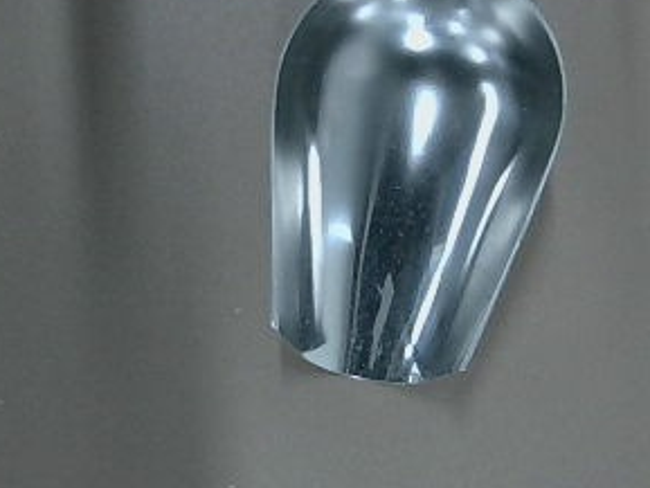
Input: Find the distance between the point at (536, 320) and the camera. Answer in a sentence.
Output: The depth is 37.7 centimeters.
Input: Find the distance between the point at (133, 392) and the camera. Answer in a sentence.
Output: The depth is 37.9 centimeters.
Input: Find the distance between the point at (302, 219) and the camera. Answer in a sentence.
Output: The depth is 35.8 centimeters.
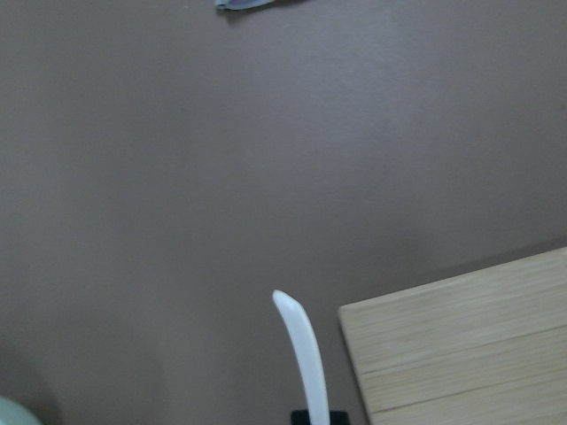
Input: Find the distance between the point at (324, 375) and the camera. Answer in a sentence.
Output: The depth is 26.2 centimeters.
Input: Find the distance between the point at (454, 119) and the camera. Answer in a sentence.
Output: The depth is 27.7 centimeters.
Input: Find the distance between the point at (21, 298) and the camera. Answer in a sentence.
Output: The depth is 30.2 centimeters.
